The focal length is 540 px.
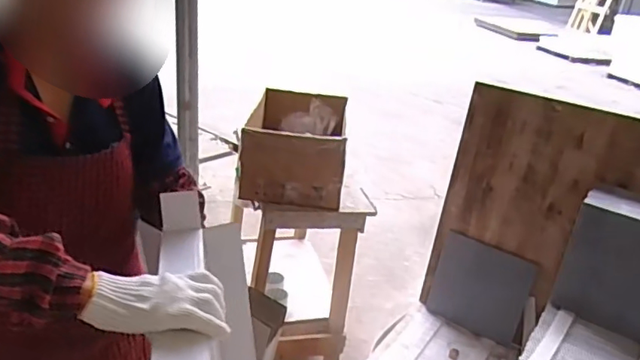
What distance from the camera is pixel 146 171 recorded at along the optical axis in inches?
35.53

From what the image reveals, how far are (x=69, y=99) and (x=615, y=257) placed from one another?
147.7 cm

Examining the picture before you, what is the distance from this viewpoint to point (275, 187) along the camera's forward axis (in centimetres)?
147.6

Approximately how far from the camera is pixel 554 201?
5.494ft

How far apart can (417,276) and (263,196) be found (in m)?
1.28

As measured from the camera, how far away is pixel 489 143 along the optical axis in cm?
175.7

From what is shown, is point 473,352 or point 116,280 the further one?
point 473,352

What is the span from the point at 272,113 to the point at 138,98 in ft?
3.36

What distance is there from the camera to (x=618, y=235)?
1535 millimetres

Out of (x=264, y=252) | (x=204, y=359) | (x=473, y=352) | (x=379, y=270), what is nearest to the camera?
(x=204, y=359)

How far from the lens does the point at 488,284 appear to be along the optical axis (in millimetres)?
1807

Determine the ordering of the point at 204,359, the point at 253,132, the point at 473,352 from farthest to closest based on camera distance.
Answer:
the point at 473,352 → the point at 253,132 → the point at 204,359

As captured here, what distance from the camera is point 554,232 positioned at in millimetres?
1691

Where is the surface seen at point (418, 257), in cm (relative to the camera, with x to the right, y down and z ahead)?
(48.0, 38.1, 261.6)

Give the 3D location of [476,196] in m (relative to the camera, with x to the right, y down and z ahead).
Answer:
(0.528, 0.055, 1.809)

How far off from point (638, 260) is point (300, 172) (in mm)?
968

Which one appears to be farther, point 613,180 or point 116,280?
point 613,180

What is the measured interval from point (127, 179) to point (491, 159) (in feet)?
4.12

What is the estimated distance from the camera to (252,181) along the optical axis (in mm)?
1470

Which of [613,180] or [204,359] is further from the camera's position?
[613,180]

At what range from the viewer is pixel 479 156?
177.9cm

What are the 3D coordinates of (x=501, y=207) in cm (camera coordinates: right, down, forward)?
(60.2, 9.1, 177.2)

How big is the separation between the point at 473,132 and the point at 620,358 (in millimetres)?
780
